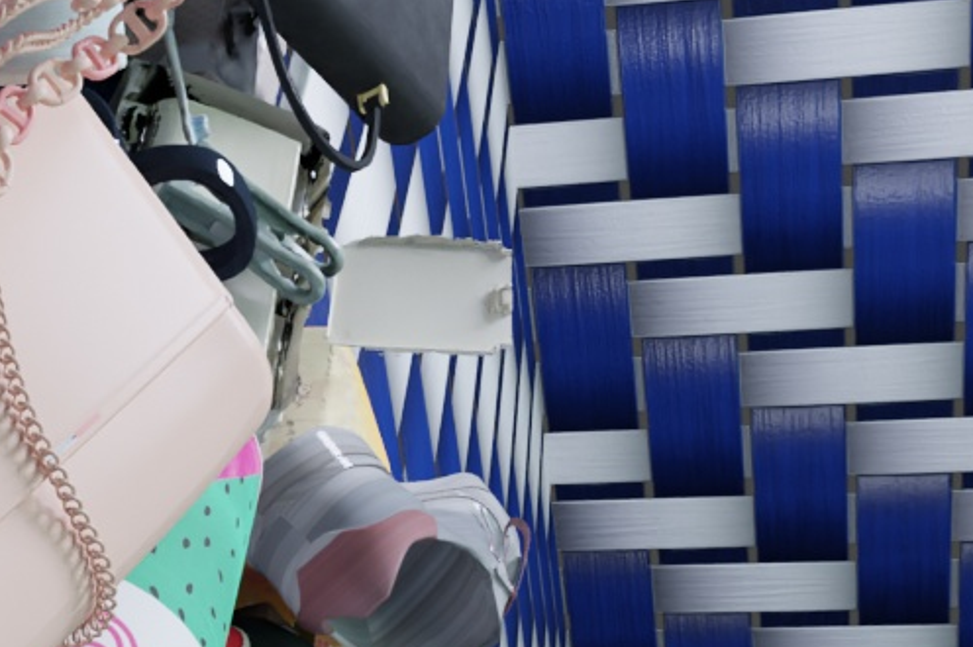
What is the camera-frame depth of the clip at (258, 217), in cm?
69.1
